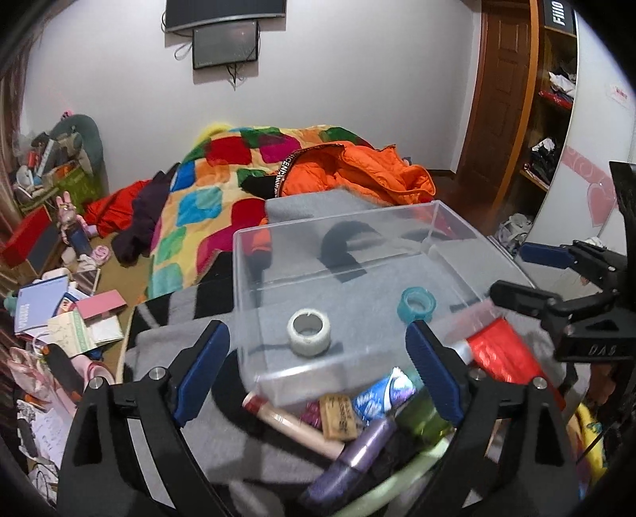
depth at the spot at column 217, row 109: 1.28 m
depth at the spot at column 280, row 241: 0.26 m
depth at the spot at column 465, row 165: 1.98 m
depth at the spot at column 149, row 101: 1.04 m
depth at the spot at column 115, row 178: 1.25 m
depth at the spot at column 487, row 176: 1.74 m
